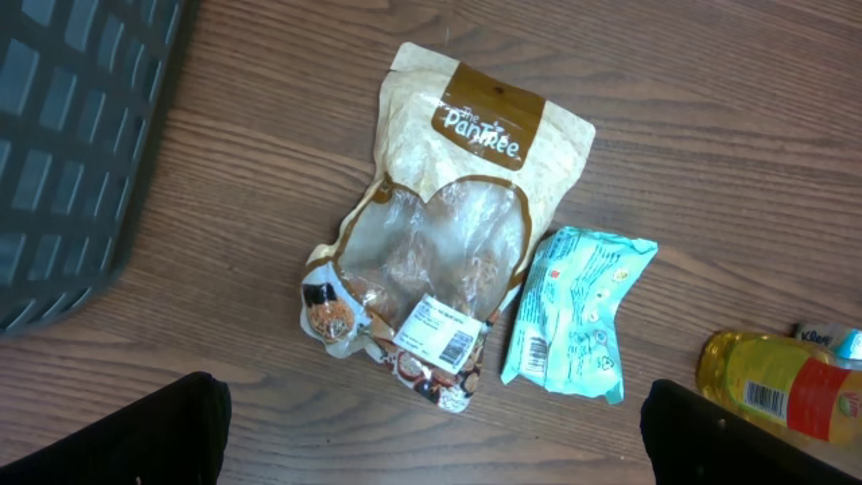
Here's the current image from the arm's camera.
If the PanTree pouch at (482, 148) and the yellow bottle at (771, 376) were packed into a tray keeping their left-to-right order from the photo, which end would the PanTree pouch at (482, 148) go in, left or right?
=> left
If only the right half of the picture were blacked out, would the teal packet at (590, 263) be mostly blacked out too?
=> yes
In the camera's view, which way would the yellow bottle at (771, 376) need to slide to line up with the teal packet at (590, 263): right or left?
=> left
